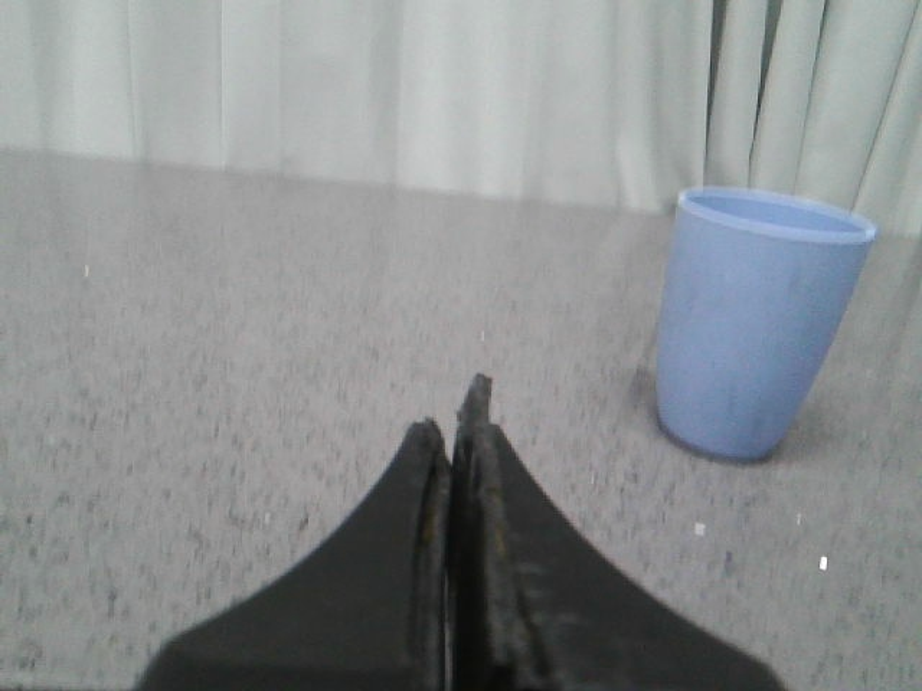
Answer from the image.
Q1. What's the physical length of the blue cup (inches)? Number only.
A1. 4.9

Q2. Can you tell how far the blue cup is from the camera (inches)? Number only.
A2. 10.7

